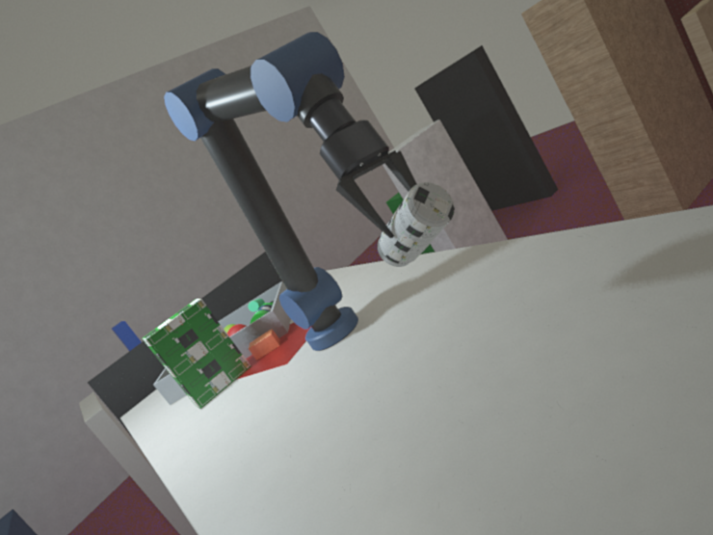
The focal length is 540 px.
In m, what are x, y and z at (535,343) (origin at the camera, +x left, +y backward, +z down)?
(-0.243, -0.742, 0.104)

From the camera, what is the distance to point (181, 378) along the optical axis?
1302mm

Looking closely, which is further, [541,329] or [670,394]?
[541,329]

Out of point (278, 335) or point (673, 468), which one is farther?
point (278, 335)

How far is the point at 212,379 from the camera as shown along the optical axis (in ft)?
4.39

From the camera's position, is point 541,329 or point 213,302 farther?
point 213,302

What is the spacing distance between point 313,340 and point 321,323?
0.137 feet

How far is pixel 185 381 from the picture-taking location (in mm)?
1306

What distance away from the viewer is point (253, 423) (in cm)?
105.5

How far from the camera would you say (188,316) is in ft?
4.33

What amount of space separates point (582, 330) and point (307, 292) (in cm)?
61.2

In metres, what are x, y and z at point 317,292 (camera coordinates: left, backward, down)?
(0.085, -1.177, 0.055)

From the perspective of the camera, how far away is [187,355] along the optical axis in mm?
1313

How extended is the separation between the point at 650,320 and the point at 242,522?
60.2 cm

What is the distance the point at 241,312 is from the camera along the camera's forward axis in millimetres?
1761

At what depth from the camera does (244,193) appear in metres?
1.07

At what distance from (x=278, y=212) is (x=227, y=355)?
45.1 cm
